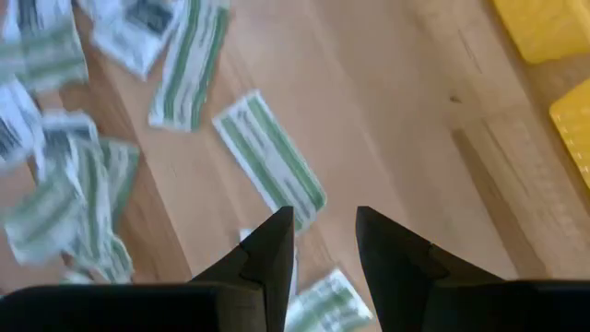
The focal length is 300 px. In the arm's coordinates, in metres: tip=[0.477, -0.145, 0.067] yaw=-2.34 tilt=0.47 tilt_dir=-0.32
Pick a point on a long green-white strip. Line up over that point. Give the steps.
Long green-white strip: pixel (328, 308)
Spot straight below the gripper: (343, 205)
Gap right in the image ~ -0.009 m
Gap up in the image ~ -0.060 m
Image right, in the arm's axes = (cos(yaw), sin(yaw)) = (cos(-2.34), sin(-2.34)) = (-0.696, -0.718)
Image up, in the arm's axes = (-sin(yaw), cos(yaw)) = (0.718, -0.696)
Move = gap right * image right + gap up * image up = -0.009 * (-0.696, -0.718) + (-0.060) * (0.718, -0.696) = (-0.037, 0.048) m
New position = tip + move = (0.477, -0.145) + (-0.037, 0.048) = (0.440, -0.097) m
Length of the move = sqrt((-0.037)**2 + 0.048**2) = 0.061 m
Lined up to begin with (within 0.02 m)? 0.061 >= 0.02, so no
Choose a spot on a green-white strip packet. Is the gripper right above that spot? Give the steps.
Green-white strip packet: pixel (273, 164)
Spot straight below the gripper: (343, 205)
Gap right in the image ~ -0.042 m
Gap up in the image ~ 0.023 m
Image right, in the arm's axes = (cos(yaw), sin(yaw)) = (cos(-2.34), sin(-2.34)) = (-0.696, -0.718)
Image up, in the arm's axes = (-sin(yaw), cos(yaw)) = (0.718, -0.696)
Move = gap right * image right + gap up * image up = -0.042 * (-0.696, -0.718) + 0.023 * (0.718, -0.696) = (0.046, 0.014) m
New position = tip + move = (0.477, -0.145) + (0.046, 0.014) = (0.523, -0.131) m
Length of the move = sqrt(0.046**2 + 0.014**2) = 0.048 m
Lined up (within 0.02 m)? 0.048 >= 0.02, so no
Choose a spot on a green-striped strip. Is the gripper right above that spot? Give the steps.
Green-striped strip: pixel (283, 147)
Spot straight below the gripper: (343, 205)
Gap right in the image ~ -0.036 m
Gap up in the image ~ 0.035 m
Image right, in the arm's axes = (cos(yaw), sin(yaw)) = (cos(-2.34), sin(-2.34)) = (-0.696, -0.718)
Image up, in the arm's axes = (-sin(yaw), cos(yaw)) = (0.718, -0.696)
Move = gap right * image right + gap up * image up = -0.036 * (-0.696, -0.718) + 0.035 * (0.718, -0.696) = (0.050, 0.001) m
New position = tip + move = (0.477, -0.145) + (0.050, 0.001) = (0.527, -0.144) m
Length of the move = sqrt(0.050**2 + 0.001**2) = 0.050 m
Lined up (within 0.02 m)? 0.050 >= 0.02, so no
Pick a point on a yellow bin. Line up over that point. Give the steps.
Yellow bin: pixel (548, 23)
Spot straight below the gripper: (343, 205)
Gap right in the image ~ 0.090 m
Gap up in the image ~ 0.081 m
Image right, in the arm's axes = (cos(yaw), sin(yaw)) = (cos(-2.34), sin(-2.34)) = (-0.696, -0.718)
Image up, in the arm's axes = (-sin(yaw), cos(yaw)) = (0.718, -0.696)
Move = gap right * image right + gap up * image up = 0.090 * (-0.696, -0.718) + 0.081 * (0.718, -0.696) = (-0.004, -0.121) m
New position = tip + move = (0.477, -0.145) + (-0.004, -0.121) = (0.473, -0.266) m
Length of the move = sqrt((-0.004)**2 + (-0.121)**2) = 0.121 m
Lined up to begin with (within 0.02 m)? 0.121 >= 0.02, so no
